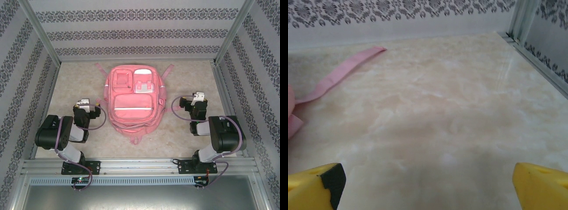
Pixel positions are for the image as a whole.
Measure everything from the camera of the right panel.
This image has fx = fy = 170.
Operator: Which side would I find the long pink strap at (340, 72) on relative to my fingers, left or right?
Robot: left
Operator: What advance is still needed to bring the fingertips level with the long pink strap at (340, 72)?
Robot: 23.1 cm
